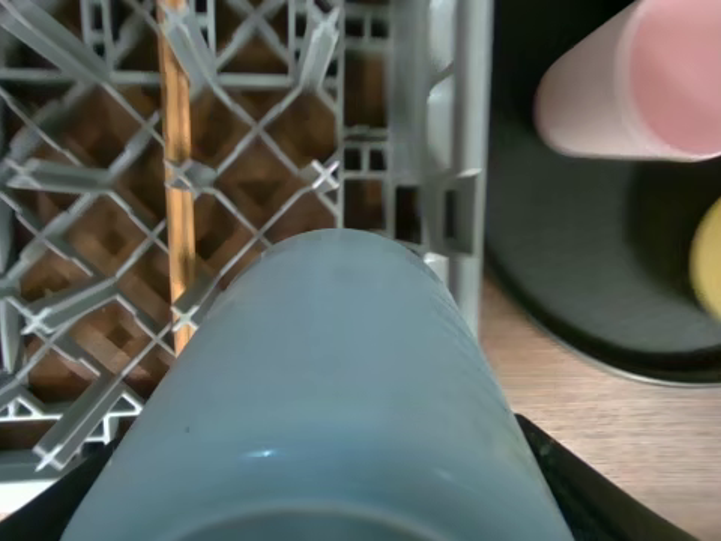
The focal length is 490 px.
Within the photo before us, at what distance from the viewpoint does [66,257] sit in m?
0.235

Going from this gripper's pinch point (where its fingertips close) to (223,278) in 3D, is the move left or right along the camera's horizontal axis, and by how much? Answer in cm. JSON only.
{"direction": "left", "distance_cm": 6.7}

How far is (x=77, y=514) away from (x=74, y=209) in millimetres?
216

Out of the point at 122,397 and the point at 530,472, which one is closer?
the point at 530,472

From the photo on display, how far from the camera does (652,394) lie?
331 mm

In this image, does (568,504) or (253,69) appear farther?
(253,69)

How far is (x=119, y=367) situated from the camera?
0.840ft

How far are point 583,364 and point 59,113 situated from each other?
0.333 m

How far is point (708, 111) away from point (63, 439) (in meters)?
0.312

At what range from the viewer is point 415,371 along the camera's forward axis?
0.077 m

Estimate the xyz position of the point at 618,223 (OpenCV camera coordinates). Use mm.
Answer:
(157, -29, 306)

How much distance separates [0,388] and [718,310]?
0.405m

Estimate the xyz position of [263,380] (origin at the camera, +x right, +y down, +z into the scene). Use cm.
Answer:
(-1.4, 1.6, 6.8)

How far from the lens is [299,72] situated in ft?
0.792

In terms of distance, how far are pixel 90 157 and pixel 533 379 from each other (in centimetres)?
28.8

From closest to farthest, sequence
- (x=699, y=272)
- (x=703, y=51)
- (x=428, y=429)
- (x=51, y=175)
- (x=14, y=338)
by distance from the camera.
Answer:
(x=428, y=429), (x=51, y=175), (x=703, y=51), (x=14, y=338), (x=699, y=272)

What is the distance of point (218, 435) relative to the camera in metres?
0.060

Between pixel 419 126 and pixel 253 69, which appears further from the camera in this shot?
pixel 253 69

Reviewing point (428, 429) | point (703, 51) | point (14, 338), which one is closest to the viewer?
point (428, 429)

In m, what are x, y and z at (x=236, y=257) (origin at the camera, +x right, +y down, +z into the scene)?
(-0.066, -0.007, 0.255)

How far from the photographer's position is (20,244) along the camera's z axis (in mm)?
241

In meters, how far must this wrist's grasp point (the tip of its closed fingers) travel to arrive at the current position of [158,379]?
0.201

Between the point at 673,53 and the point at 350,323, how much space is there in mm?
200

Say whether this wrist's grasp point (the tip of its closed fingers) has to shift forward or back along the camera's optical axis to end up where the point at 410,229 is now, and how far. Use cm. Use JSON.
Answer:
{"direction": "forward", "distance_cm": 15.5}

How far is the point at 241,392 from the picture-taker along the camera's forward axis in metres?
0.066

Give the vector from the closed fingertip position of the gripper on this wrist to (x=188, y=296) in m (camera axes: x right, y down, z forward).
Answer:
(-0.065, -0.023, 0.102)

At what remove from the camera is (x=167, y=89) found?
225 mm
